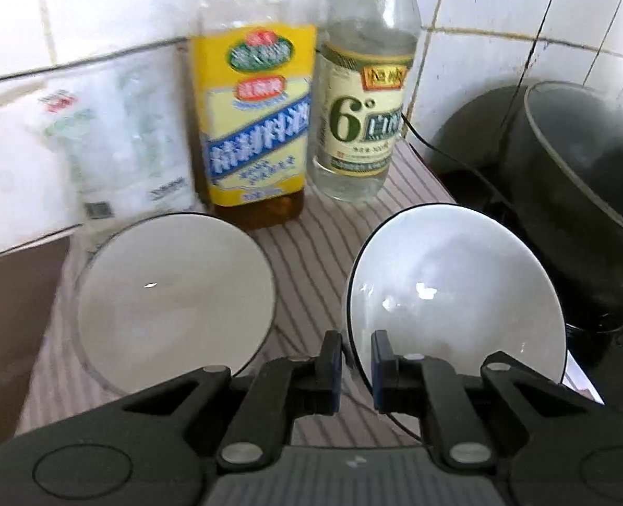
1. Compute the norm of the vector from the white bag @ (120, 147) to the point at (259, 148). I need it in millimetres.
98 millimetres.
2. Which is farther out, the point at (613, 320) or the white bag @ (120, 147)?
The point at (613, 320).
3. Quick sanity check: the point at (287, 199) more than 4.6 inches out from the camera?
Yes.
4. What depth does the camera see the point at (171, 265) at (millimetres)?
239 millimetres.
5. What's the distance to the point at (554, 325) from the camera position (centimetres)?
15.8 centimetres.
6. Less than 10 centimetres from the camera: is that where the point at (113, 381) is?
No.
